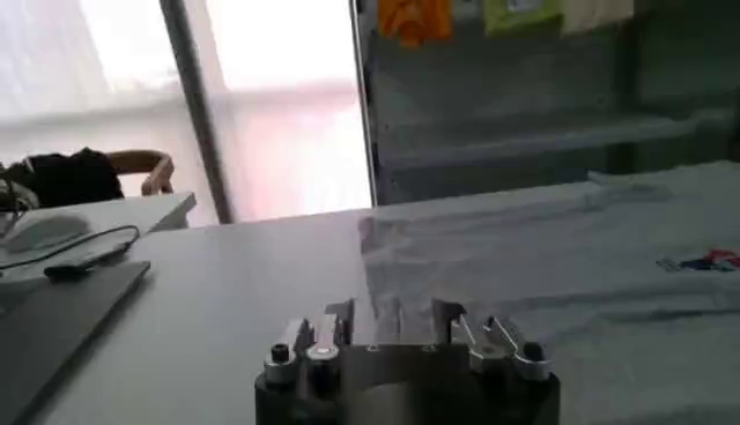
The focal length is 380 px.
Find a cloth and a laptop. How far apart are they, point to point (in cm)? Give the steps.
Cloth: at (414, 21), depth: about 92.5 cm
Laptop: at (54, 317), depth: about 33.6 cm
Offset across the image: about 68.5 cm
Depth offset = 92.5 - 33.6 = 58.9 cm
Total distance = sqrt(offset across the image^2 + depth offset^2) = sqrt(68.5^2 + 58.9^2) = 90.3 cm
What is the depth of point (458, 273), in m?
0.357
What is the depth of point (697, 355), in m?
0.237
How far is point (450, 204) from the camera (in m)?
0.521
